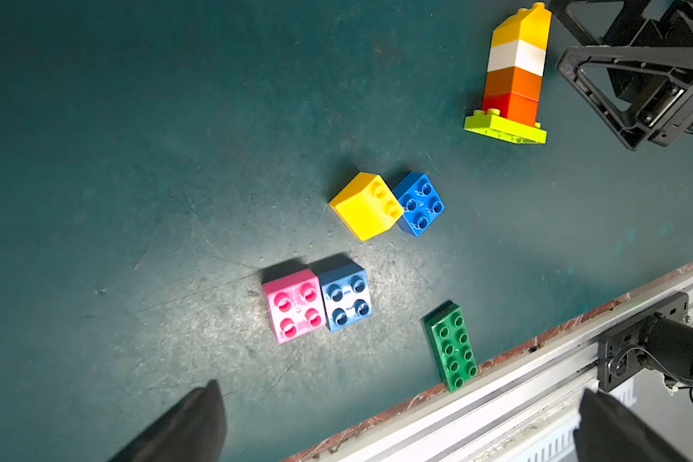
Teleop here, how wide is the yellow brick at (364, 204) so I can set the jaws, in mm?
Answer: 35 millimetres
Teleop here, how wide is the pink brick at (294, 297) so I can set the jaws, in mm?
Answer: 31 millimetres
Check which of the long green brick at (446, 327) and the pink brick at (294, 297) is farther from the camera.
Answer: the long green brick
